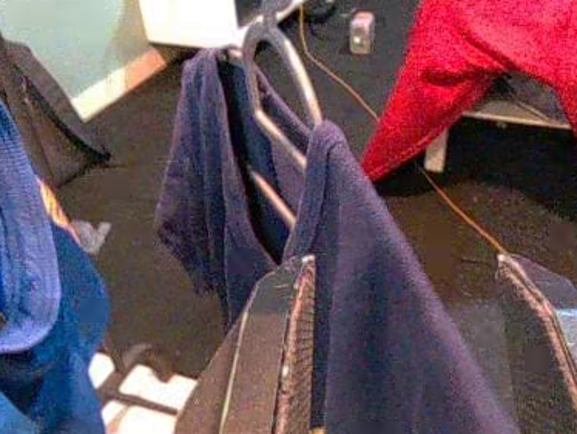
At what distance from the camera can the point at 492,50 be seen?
118.1cm

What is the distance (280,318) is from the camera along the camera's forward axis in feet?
0.29

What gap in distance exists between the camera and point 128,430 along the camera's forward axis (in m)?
1.05

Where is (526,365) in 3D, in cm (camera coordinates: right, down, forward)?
(3.5, 2.2, 8.9)

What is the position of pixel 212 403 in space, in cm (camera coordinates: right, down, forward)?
(-0.9, 2.2, 7.7)

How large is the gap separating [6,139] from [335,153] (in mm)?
313

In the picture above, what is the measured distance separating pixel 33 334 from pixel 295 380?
0.42 m

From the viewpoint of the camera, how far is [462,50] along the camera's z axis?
1.22 metres

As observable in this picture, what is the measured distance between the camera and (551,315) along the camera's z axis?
8.4 centimetres

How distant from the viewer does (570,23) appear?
115.3 cm

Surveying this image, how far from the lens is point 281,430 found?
7.3 centimetres

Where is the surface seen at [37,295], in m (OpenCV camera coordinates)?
(-0.177, 0.056, 0.468)

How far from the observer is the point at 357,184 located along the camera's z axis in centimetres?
23.2

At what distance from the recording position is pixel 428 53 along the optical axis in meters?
1.26
